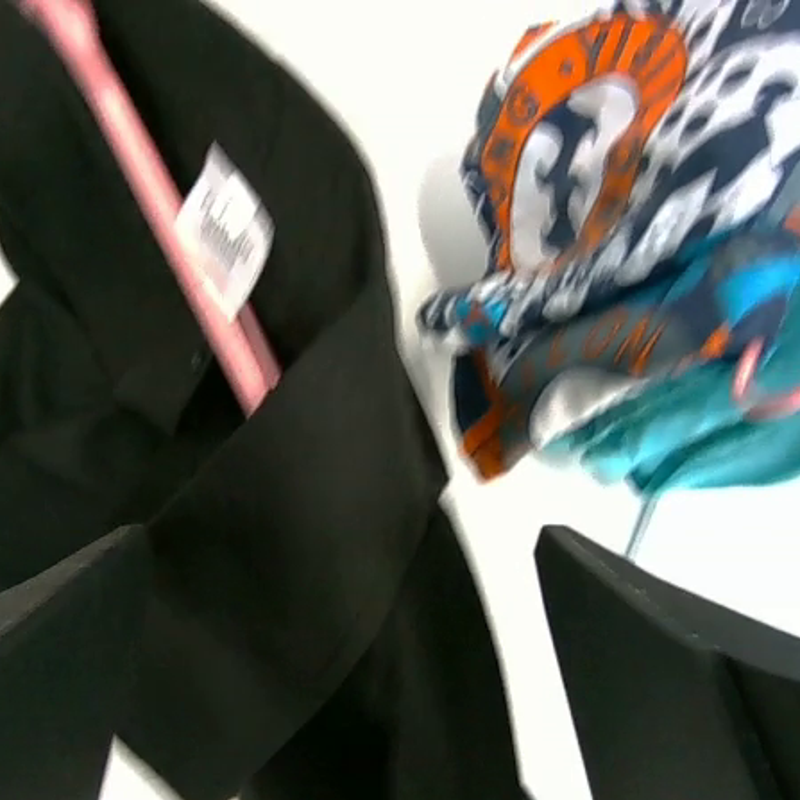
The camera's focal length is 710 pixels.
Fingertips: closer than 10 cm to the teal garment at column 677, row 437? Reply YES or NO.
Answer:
NO
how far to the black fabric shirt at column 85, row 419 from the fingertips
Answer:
27.8 cm
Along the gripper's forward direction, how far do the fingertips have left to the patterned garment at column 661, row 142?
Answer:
18.2 cm
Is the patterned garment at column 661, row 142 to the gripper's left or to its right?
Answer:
Right
